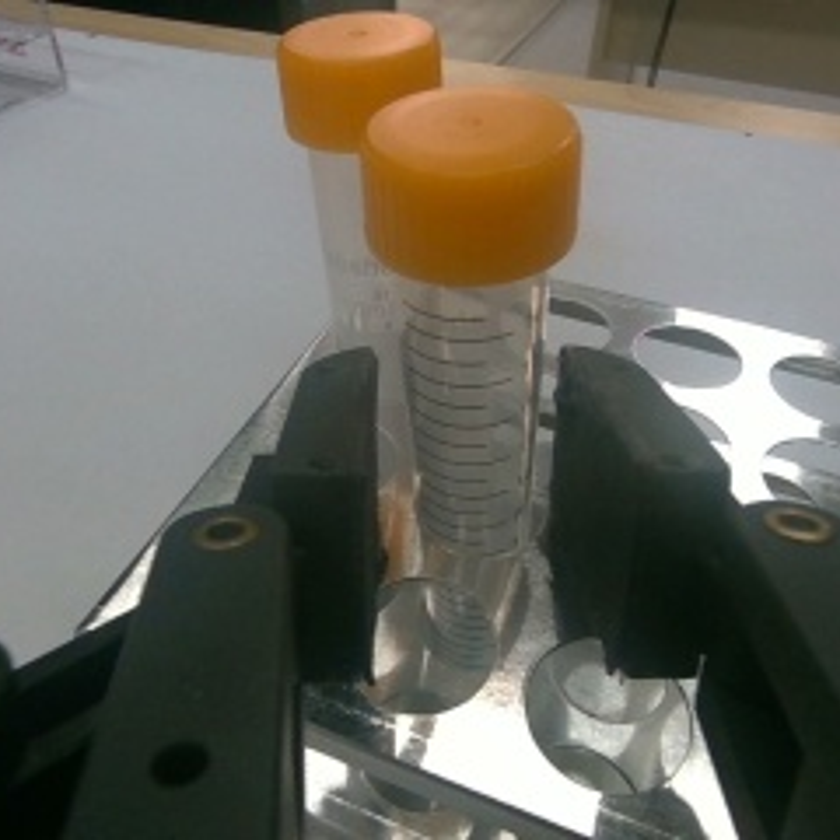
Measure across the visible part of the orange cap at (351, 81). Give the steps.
Actual span ≈ 2.0 cm
Edges: (280, 89), (440, 73)
Span in the image = √((440 − 280)² + (89 − 73)²) = 161 px
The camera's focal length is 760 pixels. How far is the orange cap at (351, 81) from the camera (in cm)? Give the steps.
Distance from the camera = focal length × actual span ÷ span in the image = 760 × 2.0 ÷ 161 = 9.4 cm
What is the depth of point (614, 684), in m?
0.079
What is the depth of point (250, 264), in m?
0.290
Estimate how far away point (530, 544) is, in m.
0.093
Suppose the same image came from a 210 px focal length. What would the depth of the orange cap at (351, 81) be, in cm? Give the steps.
Distance from the camera = focal length × actual span ÷ span in the image = 210 × 2.0 ÷ 161 = 2.6 cm
